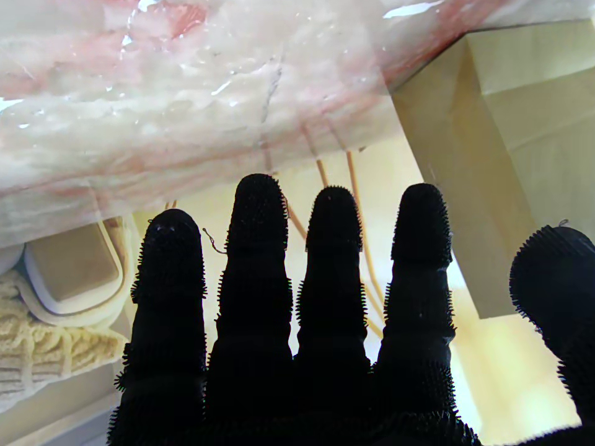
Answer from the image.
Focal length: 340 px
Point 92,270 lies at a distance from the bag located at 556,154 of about 0.58m.
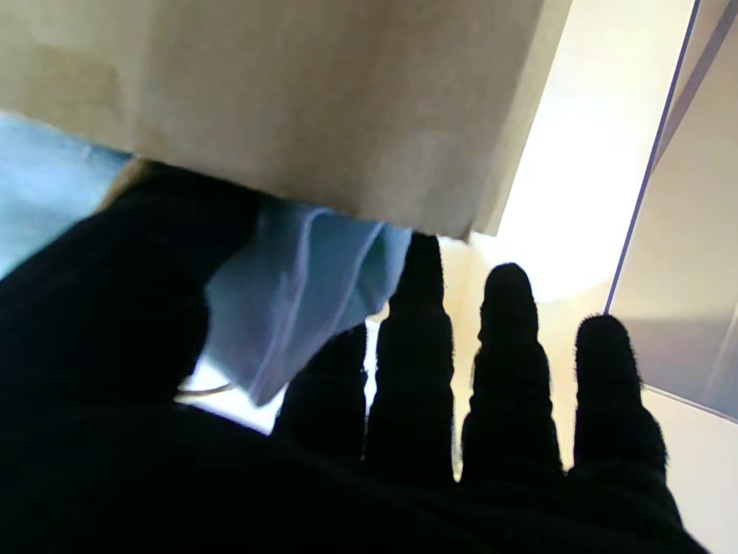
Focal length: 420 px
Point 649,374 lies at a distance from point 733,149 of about 0.25m.
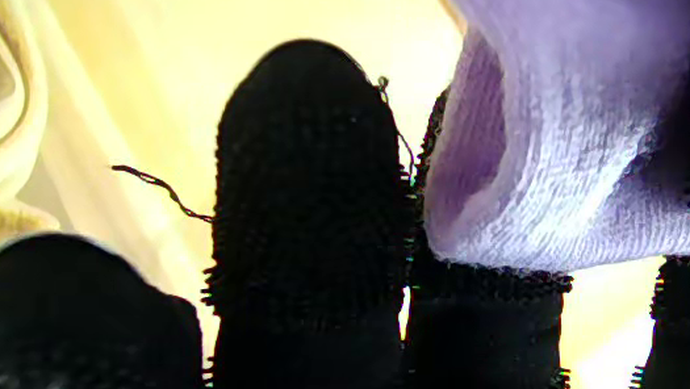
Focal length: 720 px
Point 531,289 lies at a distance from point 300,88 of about 0.05m.
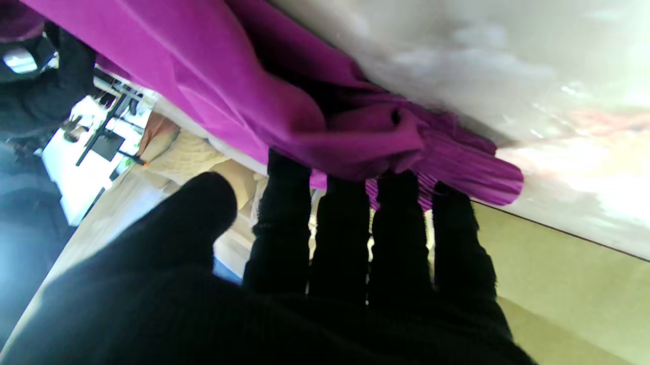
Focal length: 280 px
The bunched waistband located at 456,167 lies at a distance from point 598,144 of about 0.04m.
